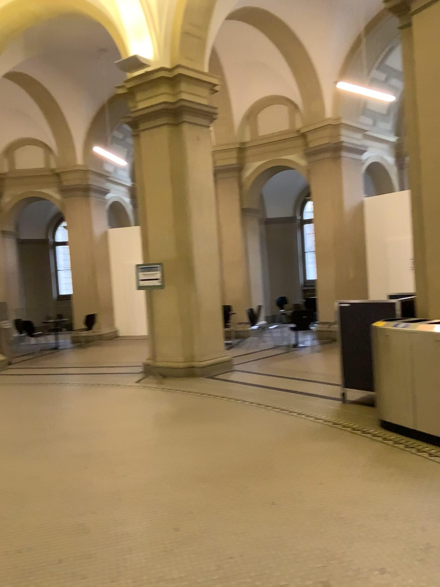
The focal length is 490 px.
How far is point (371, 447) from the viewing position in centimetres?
414

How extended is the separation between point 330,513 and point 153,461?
1.65 meters

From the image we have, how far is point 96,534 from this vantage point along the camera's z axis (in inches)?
119

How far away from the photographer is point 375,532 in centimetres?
284

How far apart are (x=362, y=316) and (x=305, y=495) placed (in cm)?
207

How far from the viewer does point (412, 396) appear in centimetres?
424

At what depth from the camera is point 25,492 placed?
3686 mm

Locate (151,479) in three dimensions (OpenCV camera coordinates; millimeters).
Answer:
(-537, 1445, 3770)

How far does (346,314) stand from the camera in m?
4.96

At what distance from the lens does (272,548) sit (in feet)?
9.02

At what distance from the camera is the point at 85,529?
3.09 meters

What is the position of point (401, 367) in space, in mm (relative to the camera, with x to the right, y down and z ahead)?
(1569, 654, 4258)

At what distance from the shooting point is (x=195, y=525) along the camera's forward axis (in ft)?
9.99

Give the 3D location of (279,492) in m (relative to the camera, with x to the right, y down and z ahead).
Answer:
(0.41, 1.40, 3.40)
